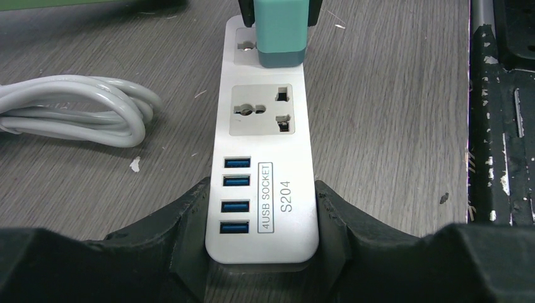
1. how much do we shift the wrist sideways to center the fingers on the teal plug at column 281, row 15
Right: 1 cm
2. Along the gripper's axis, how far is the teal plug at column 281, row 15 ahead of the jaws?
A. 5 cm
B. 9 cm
A
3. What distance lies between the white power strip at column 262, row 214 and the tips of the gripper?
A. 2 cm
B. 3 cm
B
